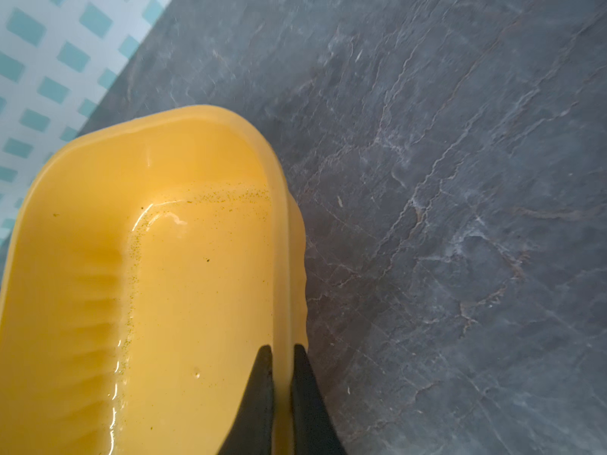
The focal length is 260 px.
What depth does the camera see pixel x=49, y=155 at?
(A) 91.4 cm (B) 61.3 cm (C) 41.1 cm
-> (C)
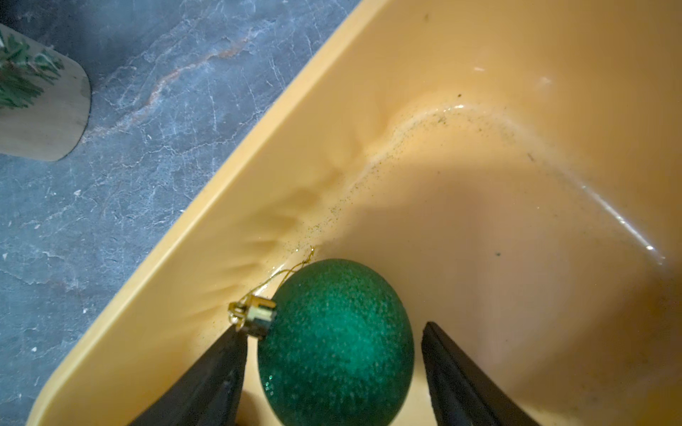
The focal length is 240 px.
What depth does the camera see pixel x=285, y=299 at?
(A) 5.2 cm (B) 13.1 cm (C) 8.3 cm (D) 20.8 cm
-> (C)
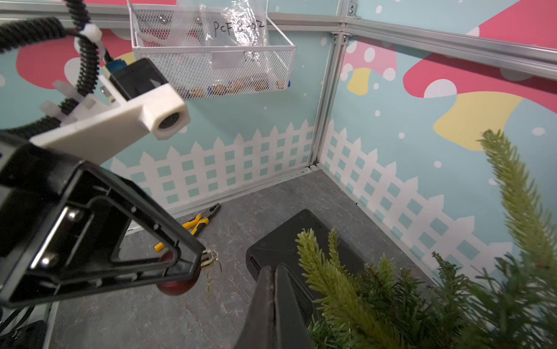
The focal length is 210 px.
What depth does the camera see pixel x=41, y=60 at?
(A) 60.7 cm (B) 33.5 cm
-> (B)
